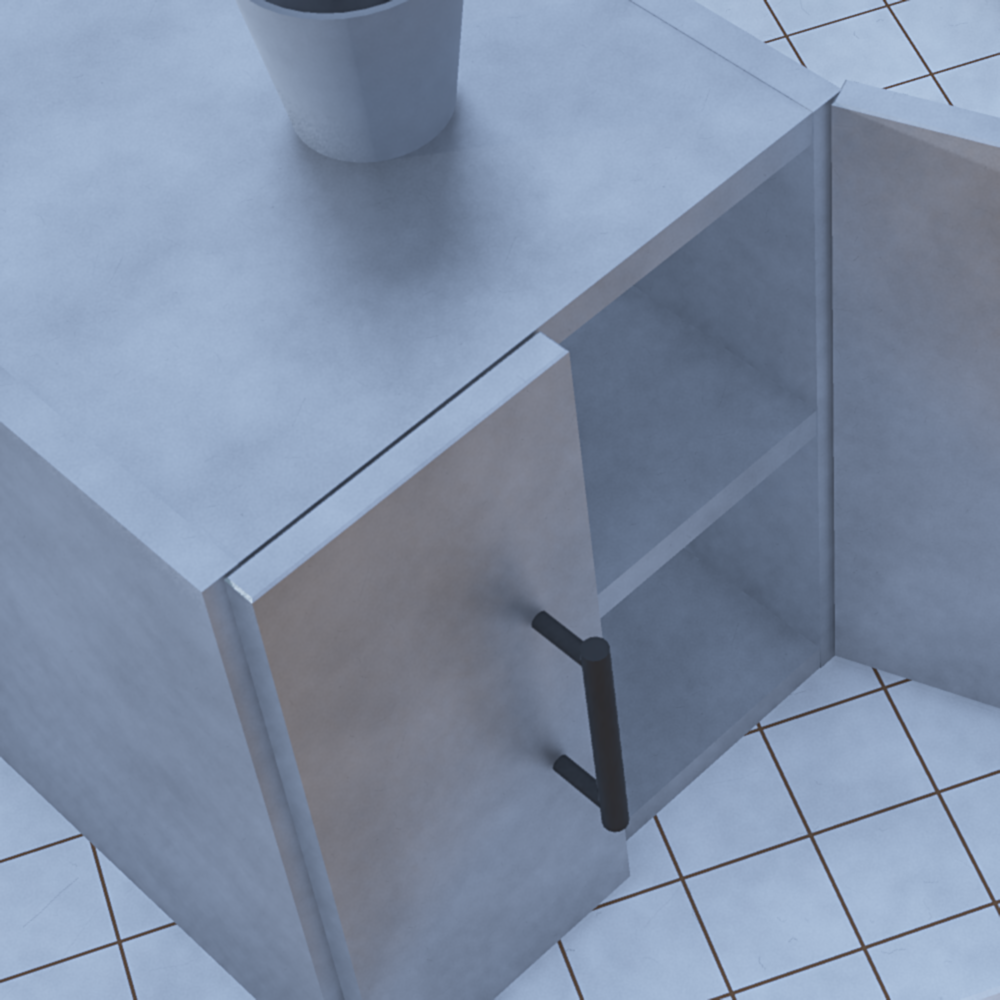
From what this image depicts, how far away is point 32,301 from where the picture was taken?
3.239 ft

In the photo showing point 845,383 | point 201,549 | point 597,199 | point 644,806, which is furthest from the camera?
point 644,806

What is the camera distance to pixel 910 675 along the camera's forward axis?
4.139ft

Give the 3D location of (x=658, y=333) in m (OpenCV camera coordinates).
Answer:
(0.066, -0.069, 1.170)

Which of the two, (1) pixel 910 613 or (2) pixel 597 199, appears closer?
(2) pixel 597 199

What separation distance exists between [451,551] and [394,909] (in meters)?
0.180

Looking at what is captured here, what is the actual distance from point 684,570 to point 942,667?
0.424 feet

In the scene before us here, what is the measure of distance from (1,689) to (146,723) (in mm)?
170

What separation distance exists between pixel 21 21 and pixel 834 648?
1.511 feet

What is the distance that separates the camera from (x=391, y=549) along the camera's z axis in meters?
0.938

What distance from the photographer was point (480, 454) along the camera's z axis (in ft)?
3.101

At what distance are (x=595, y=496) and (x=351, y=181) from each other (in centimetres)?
18.2

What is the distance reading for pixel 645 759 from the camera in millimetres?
1237

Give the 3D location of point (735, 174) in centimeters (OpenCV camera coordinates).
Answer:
(8.3, -11.5, 99.4)

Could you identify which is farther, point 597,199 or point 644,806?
point 644,806

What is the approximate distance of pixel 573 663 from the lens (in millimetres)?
1073

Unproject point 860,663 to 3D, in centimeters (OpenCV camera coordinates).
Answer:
(16.2, 7.4, 127.2)

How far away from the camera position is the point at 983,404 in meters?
1.099

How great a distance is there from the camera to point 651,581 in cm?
129.7

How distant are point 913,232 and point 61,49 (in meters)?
0.327

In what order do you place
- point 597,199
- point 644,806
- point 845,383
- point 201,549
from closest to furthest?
point 201,549 < point 597,199 < point 845,383 < point 644,806

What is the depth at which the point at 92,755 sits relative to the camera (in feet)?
3.775
